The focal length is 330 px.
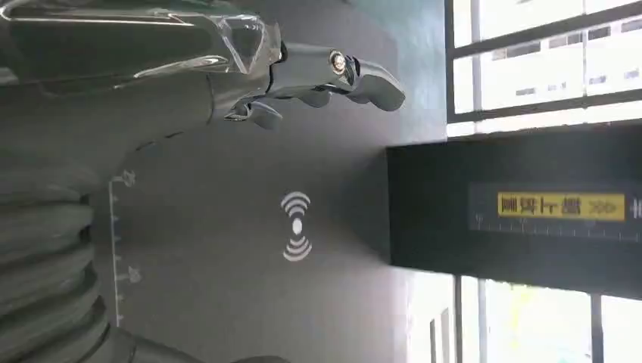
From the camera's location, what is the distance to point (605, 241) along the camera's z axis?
10.76 inches

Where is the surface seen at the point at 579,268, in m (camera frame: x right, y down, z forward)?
(0.226, 0.077, 0.286)

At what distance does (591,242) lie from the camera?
27.9 cm

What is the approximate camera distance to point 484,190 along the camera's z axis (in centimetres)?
33.3

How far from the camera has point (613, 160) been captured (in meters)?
0.267

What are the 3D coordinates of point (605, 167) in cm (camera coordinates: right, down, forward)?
(23.5, -1.3, 27.0)

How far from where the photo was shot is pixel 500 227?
1.067 feet

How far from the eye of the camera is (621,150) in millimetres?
264

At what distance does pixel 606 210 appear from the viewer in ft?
0.890

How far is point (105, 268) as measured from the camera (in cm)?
15.1

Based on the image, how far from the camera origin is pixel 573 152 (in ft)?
0.930
